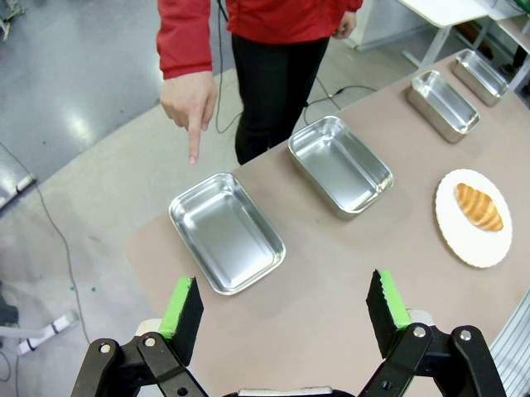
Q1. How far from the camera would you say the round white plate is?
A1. 503 mm

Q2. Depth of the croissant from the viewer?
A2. 512 mm

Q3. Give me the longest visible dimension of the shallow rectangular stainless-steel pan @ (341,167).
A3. 185 mm

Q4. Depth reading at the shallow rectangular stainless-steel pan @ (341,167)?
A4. 576 mm

